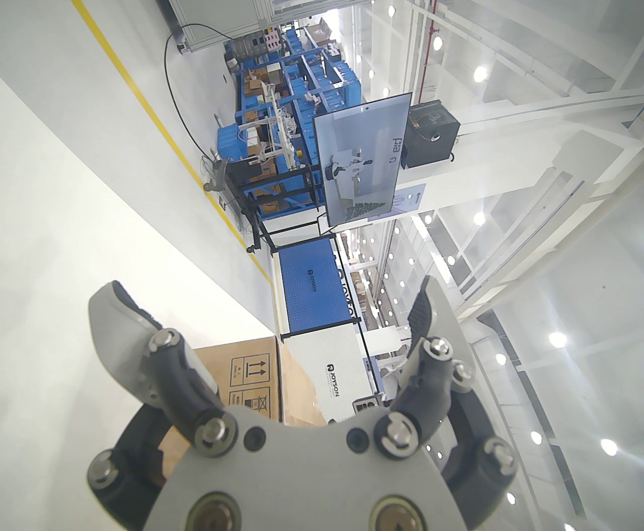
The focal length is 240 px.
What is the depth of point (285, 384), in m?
0.29
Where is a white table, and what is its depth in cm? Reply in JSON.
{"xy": [76, 226], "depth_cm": 23.0}
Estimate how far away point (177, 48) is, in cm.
213.5
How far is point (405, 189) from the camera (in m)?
3.40
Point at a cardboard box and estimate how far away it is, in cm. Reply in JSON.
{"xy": [251, 373], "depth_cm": 27.9}
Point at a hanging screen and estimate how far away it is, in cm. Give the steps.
Position in the image: (362, 156)
Edges: (321, 167), (401, 155)
Size in the image = √((401 − 321)² + (167 − 155)²) = 81 px
Physical size ≈ 82.4 cm
Depth = focal length × physical size / size in the image = 240 × 82.4 / 81 = 244.1 cm
